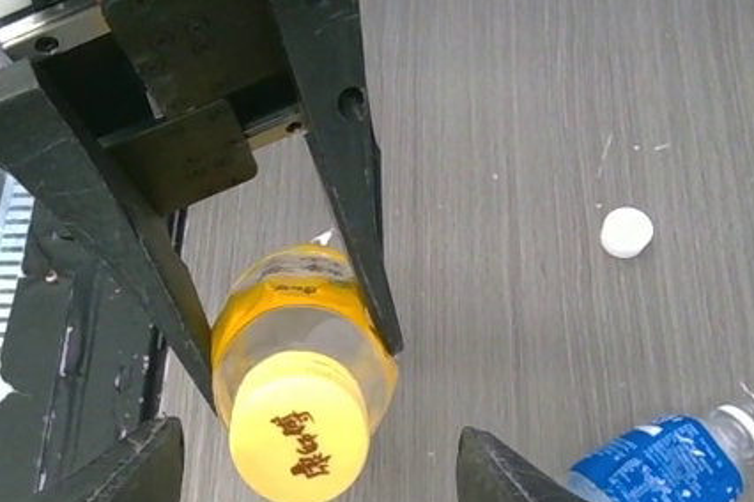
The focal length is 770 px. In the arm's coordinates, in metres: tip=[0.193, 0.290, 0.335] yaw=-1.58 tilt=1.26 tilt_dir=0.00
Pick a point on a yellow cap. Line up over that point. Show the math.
Yellow cap: pixel (301, 425)
Going straight down, the gripper lands at: (317, 457)
Error right in the picture ~ -0.003 m
Error up in the picture ~ 0.006 m
Picture right, in the arm's axes = (cos(yaw), sin(yaw)) = (cos(-1.58), sin(-1.58)) = (-0.009, -1.000)
Picture up, in the arm's axes = (-sin(yaw), cos(yaw)) = (1.000, -0.009)
Move = error right * picture right + error up * picture up = -0.003 * (-0.009, -1.000) + 0.006 * (1.000, -0.009) = (0.006, 0.003) m
Target = tip + move = (0.193, 0.290) + (0.006, 0.003) = (0.199, 0.293) m
Length of the move = sqrt(0.006**2 + 0.003**2) = 0.007 m
Already lined up (within 0.02 m)? 0.007 < 0.02, so yes
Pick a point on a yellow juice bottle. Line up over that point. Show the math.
Yellow juice bottle: pixel (307, 372)
Going straight down, the gripper lands at: (317, 457)
Error right in the picture ~ -0.002 m
Error up in the picture ~ 0.016 m
Picture right, in the arm's axes = (cos(yaw), sin(yaw)) = (cos(-1.58), sin(-1.58)) = (-0.009, -1.000)
Picture up, in the arm's axes = (-sin(yaw), cos(yaw)) = (1.000, -0.009)
Move = error right * picture right + error up * picture up = -0.002 * (-0.009, -1.000) + 0.016 * (1.000, -0.009) = (0.016, 0.002) m
Target = tip + move = (0.193, 0.290) + (0.016, 0.002) = (0.209, 0.292) m
Length of the move = sqrt(0.016**2 + 0.002**2) = 0.016 m
Already lined up (within 0.02 m)? 0.016 < 0.02, so yes
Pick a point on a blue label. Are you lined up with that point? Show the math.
Blue label: pixel (666, 476)
Going straight down, the gripper lands at: (317, 457)
Error right in the picture ~ 0.169 m
Error up in the picture ~ 0.050 m (measured in the arm's xy plane; from this camera angle, the point appears below the landing spot)
Picture right, in the arm's axes = (cos(yaw), sin(yaw)) = (cos(-1.58), sin(-1.58)) = (-0.009, -1.000)
Picture up, in the arm's axes = (-sin(yaw), cos(yaw)) = (1.000, -0.009)
Move = error right * picture right + error up * picture up = 0.169 * (-0.009, -1.000) + 0.050 * (1.000, -0.009) = (0.048, -0.169) m
Target = tip + move = (0.193, 0.290) + (0.048, -0.169) = (0.241, 0.121) m
Length of the move = sqrt(0.048**2 + (-0.169)**2) = 0.176 m
Lined up (within 0.02 m)? 0.176 >= 0.02, so no
